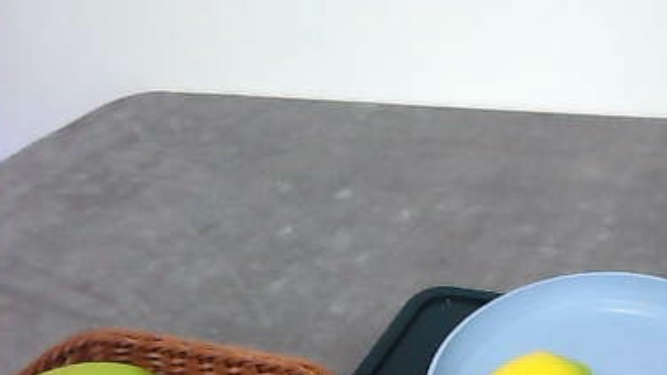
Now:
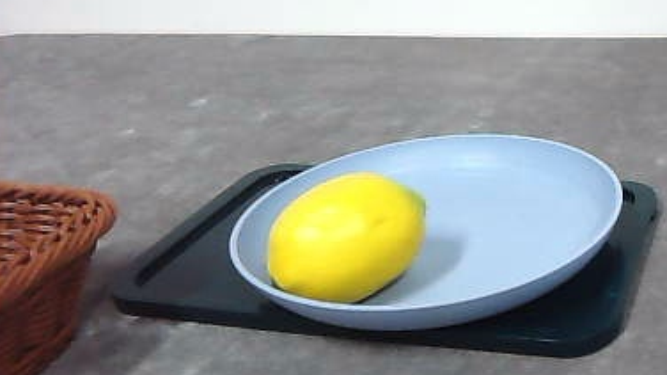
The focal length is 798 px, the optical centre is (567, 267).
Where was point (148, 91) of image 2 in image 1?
[293, 177]
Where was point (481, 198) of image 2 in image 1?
[626, 341]
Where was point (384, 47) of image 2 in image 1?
[500, 124]
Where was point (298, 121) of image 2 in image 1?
[438, 223]
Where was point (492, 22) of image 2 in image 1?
[601, 101]
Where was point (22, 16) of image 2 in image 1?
[156, 77]
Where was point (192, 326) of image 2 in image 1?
out of view
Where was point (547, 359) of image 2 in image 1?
out of view
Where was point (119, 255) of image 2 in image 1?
out of view
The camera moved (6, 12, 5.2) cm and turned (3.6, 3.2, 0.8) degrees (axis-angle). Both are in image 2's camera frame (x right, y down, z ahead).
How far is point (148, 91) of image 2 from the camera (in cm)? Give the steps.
Match in image 1: (293, 177)
Lens distortion: small
With the camera's turn undone = (293, 177) rotated by (-3.6, -3.2, -0.8) degrees = (243, 230)
Disparity in y = 230 − 91 = 139 px
Pixels from centre = 230 − 267 = -37 px
Depth = (focal length × move down − pixels from centre × move ahead) / disparity = (798 × 12 − (-37) × 5.2) / 139 = (9576 − (-192.4)) / 139 = 9768.4 / 139 = 70.3 cm
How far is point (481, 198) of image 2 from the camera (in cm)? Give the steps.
Match in image 1: (626, 341)
Lens distortion: small
With the camera's turn undone = (626, 341) rotated by (-3.6, -3.2, -0.8) degrees = (583, 391)
Disparity in y = 391 − 198 = 193 px
Pixels from centre = 391 − 267 = 124 px
Depth = (focal length × move down − pixels from centre × move ahead) / disparity = (798 × 12 − 124 × 5.2) / 193 = (9576 − 644.8) / 193 = 8931.2 / 193 = 46.3 cm
